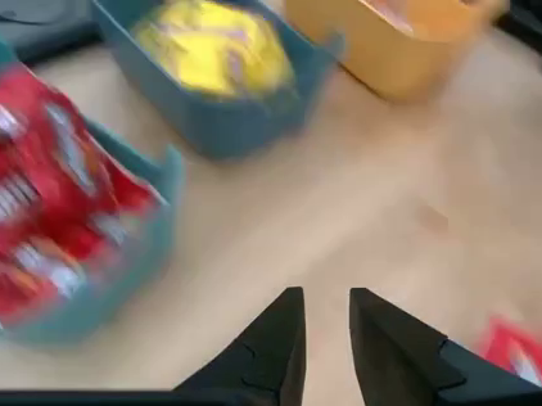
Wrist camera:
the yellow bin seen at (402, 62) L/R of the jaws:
right
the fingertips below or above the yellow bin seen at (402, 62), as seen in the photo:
below
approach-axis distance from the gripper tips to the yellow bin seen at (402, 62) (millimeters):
298
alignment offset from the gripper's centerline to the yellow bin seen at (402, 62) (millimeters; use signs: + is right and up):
[90, 74]
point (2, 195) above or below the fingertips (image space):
above
